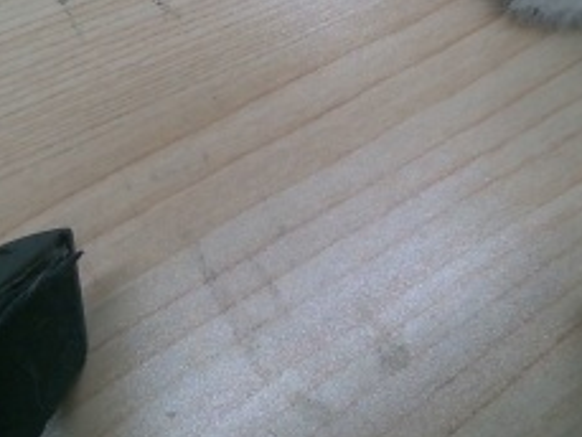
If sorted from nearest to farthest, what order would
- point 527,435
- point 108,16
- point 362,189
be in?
point 527,435 → point 362,189 → point 108,16

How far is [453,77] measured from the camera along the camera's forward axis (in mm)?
125

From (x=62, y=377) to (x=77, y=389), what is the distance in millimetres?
16

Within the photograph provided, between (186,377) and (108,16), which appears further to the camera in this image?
(108,16)

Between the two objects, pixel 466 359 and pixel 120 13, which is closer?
pixel 466 359

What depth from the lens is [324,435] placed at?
92mm

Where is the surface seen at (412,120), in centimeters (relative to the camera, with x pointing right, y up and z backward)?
(2.6, 2.1, -12.0)

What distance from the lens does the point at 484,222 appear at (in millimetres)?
109

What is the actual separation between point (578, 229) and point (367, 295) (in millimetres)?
44

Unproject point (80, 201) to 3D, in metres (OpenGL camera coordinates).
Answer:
(-0.043, 0.003, -0.112)

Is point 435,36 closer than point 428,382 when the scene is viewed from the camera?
No

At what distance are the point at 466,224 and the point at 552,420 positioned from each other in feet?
0.124

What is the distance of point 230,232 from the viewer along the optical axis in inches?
4.29

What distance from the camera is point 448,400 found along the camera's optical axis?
94mm

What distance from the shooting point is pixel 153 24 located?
0.133 m

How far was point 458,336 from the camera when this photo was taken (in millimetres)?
99

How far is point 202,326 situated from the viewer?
0.330 ft

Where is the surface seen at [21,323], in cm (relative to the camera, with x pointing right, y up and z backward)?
(-3.5, -1.4, -7.1)

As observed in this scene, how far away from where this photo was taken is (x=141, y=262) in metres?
0.106

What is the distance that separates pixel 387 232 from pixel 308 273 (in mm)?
18

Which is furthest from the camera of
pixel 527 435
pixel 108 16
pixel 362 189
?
pixel 108 16

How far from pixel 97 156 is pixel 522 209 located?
8.8 centimetres

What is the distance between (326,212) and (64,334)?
53 millimetres
